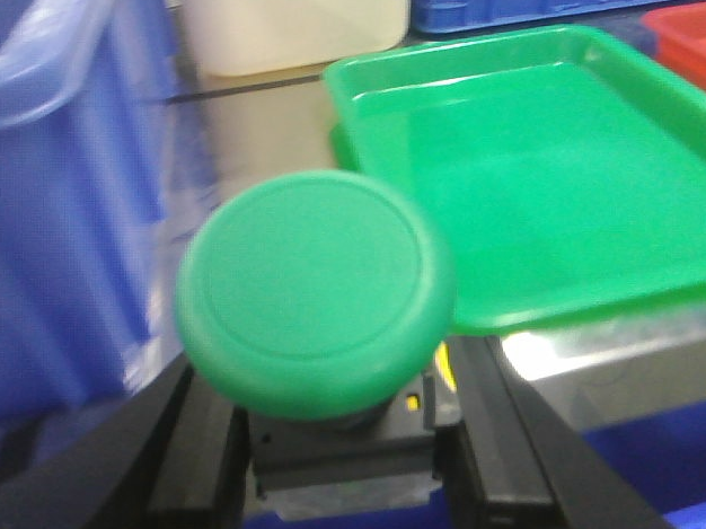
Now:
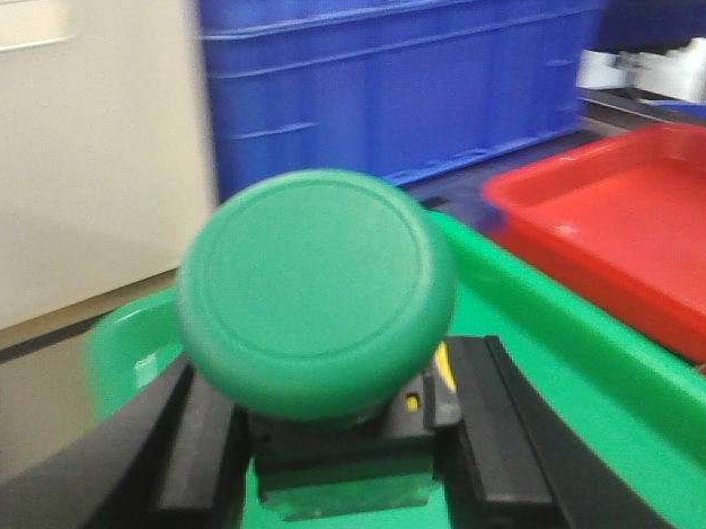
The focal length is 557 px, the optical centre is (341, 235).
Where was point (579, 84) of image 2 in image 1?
out of view
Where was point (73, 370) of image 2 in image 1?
[305, 99]
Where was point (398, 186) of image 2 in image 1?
[567, 18]
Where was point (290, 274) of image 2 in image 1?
moved
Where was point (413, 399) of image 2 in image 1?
moved
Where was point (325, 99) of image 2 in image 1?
out of view
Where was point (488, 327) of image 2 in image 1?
[614, 109]
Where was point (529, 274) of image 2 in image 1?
[659, 69]
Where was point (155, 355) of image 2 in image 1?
[359, 96]
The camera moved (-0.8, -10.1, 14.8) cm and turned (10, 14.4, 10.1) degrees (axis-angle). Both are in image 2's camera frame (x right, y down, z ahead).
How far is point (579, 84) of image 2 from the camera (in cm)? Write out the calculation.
Match in image 1: out of view, so can't triangulate
Depth by eye ≈ 60.6 cm
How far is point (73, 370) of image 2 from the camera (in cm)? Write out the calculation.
Match in image 1: (305, 99)
Lens distortion: small
Corrected for the turn = (305, 99) rotated by (-10, -14.4, -10.1) degrees = (146, 215)
Shift in y = 215 - 370 = -155 px
Pixels from centre = 215 - 235 = -20 px
Depth = (focal length * move down - pixels from centre * move ahead) / shift = (557 * (-10.1) - (-20) * 14.8) / (-155) = (-5625.7 - (-296)) / (-155) = -5329.7 / (-155) = 34.4 cm
